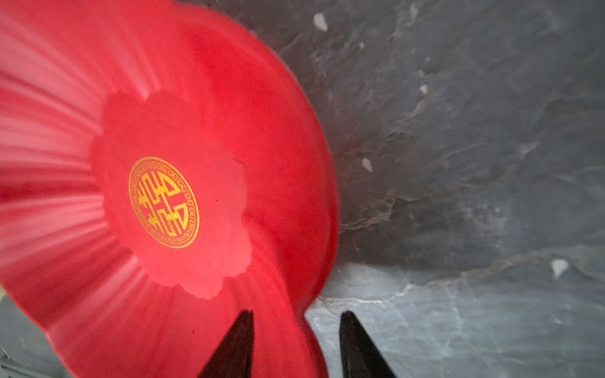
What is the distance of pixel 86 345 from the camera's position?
0.531ft

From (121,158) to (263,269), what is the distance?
0.116 metres

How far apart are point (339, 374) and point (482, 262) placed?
0.353 ft

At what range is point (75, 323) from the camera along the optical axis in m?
0.164

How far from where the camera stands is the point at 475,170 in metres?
0.090

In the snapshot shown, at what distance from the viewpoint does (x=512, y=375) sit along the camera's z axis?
109mm

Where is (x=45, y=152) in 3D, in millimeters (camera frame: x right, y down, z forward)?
(-174, -23, 152)

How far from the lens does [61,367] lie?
346 millimetres

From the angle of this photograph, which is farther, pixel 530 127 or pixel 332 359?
pixel 332 359

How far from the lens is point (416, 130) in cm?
9.2

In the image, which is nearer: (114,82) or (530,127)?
(530,127)

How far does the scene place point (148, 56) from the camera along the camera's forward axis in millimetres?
115

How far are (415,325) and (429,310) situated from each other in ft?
0.038

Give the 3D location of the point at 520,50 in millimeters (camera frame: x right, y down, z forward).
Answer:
(70, -42, 76)

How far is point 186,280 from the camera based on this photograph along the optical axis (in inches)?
6.57

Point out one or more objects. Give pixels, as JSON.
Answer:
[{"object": "red flower-shaped plate", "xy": [231, 73]}]

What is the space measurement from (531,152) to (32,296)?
0.296 metres

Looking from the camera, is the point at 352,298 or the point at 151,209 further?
the point at 151,209
